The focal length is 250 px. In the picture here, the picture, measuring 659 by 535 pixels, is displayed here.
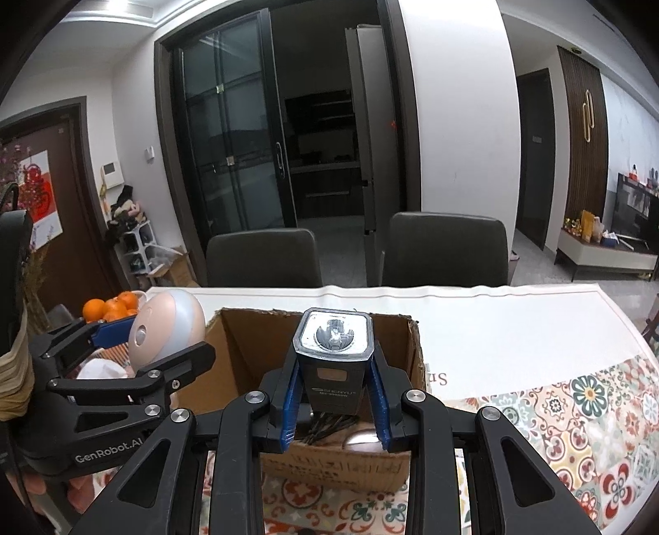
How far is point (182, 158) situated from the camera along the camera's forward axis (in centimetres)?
134.0

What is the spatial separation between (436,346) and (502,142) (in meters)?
1.223

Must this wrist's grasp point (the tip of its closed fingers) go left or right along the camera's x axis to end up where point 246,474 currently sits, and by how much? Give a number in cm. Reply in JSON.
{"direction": "left", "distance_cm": 2.1}

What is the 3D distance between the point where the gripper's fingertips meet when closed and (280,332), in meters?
0.173

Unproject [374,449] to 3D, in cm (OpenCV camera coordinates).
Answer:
(4.5, 18.2, 23.3)

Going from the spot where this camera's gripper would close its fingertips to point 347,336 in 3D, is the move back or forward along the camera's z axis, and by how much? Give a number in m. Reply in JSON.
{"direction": "back", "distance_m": 0.042}

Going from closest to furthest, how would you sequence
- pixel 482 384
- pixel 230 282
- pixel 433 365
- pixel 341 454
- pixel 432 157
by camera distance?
pixel 341 454 → pixel 482 384 → pixel 433 365 → pixel 230 282 → pixel 432 157

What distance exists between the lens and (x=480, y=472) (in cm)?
4.6

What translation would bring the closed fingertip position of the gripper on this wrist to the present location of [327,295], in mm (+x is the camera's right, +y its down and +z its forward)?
(-14, -9, 437)

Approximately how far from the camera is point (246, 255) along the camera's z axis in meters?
0.685

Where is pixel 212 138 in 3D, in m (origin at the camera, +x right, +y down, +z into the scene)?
(-0.756, -0.909, 1.271)

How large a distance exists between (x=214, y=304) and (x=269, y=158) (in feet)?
3.490

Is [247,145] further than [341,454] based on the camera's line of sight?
Yes

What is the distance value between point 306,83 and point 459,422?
3502mm

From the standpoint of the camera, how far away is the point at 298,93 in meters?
2.535

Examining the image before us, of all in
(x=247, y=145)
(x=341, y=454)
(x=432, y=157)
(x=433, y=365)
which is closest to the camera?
(x=341, y=454)

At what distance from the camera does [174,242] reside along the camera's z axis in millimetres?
1591

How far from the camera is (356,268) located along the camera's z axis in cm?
215.0

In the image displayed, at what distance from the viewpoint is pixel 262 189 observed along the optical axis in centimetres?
142.4

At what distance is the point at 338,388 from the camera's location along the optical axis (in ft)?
0.322

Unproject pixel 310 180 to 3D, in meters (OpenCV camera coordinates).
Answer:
(-0.300, -1.331, 3.097)

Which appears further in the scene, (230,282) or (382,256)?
(382,256)

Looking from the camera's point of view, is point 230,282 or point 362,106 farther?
point 362,106

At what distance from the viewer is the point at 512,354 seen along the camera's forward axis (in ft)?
1.129

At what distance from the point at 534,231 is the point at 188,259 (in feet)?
11.692

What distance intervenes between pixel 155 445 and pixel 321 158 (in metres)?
3.391
